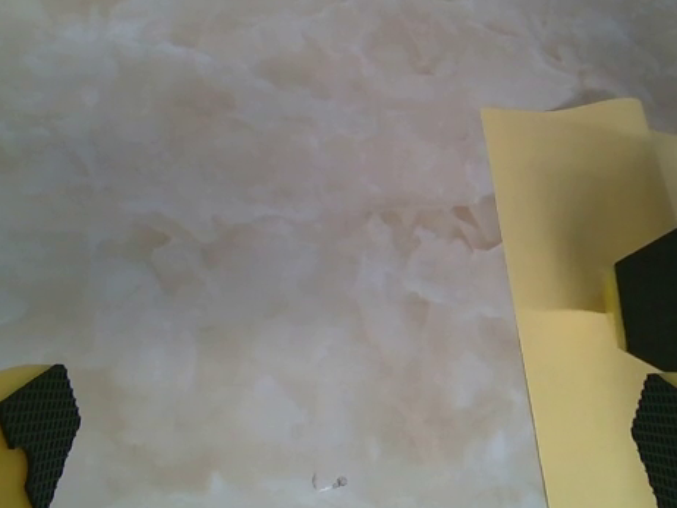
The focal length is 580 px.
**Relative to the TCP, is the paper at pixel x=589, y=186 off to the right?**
Yes.

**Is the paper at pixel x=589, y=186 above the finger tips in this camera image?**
Yes.

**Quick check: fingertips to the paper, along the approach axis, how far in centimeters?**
Approx. 19.7 cm.

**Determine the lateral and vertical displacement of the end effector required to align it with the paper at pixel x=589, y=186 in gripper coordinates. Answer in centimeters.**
Right: 12.0 cm / down: 5.7 cm.

